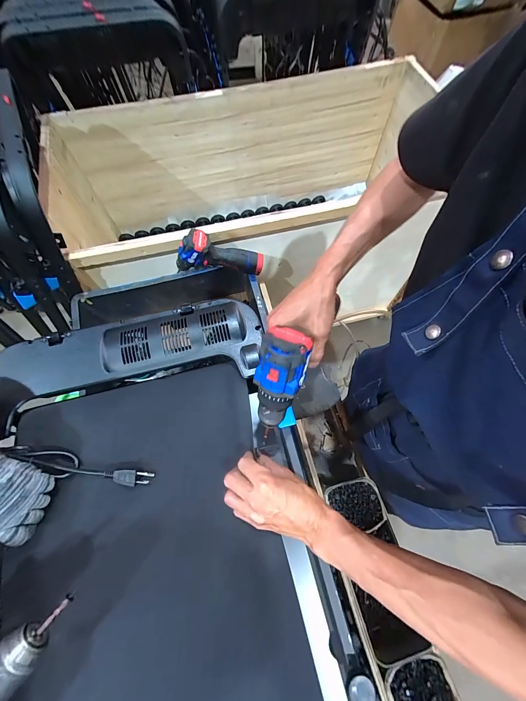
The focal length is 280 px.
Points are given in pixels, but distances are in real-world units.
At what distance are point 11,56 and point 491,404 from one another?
51.26 inches

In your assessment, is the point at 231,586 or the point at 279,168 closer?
the point at 231,586

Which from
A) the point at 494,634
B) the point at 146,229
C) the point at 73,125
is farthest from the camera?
the point at 146,229

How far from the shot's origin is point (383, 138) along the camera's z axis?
127.2cm

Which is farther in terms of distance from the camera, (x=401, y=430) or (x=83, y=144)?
(x=83, y=144)

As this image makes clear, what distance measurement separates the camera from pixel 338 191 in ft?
4.546

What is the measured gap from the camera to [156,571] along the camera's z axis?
1.387 feet

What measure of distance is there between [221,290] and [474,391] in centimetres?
74.9

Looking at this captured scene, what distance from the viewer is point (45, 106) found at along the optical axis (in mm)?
892

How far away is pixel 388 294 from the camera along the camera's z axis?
1274 mm

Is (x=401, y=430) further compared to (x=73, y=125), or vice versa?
(x=73, y=125)

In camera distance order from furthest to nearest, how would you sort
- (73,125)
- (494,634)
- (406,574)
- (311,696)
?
(73,125) > (311,696) > (406,574) > (494,634)

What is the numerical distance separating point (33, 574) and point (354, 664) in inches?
17.22

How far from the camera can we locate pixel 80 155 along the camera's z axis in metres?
1.006

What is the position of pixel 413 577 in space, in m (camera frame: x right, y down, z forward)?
(0.155, 0.234, 0.293)

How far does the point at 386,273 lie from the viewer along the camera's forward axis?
3.747 ft

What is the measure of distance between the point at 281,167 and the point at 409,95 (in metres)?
0.559

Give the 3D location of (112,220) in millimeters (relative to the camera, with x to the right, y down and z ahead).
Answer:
(-655, -568, 1241)

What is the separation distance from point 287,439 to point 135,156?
3.862ft

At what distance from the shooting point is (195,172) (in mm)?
1172

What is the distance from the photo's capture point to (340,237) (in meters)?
0.370

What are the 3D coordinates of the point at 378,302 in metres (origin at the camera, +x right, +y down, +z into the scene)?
(0.535, -0.224, 1.322)

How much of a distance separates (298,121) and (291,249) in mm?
631
